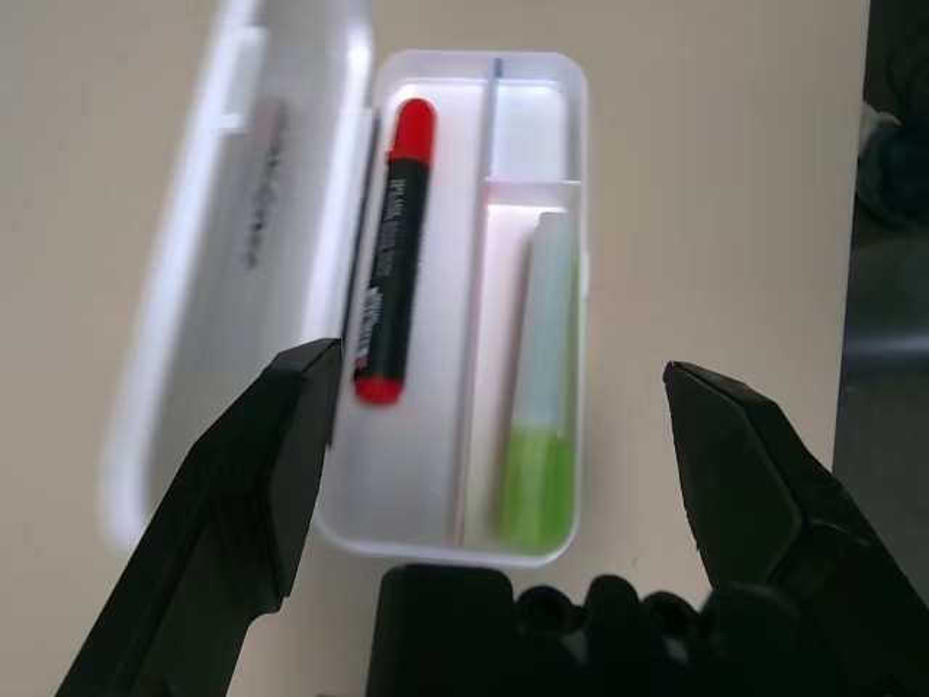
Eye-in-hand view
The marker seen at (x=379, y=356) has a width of 1.5 cm.
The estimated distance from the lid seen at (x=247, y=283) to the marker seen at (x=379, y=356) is 5.6 cm.
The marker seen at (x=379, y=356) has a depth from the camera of 19.6 cm.
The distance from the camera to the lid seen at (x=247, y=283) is 15.1 cm.
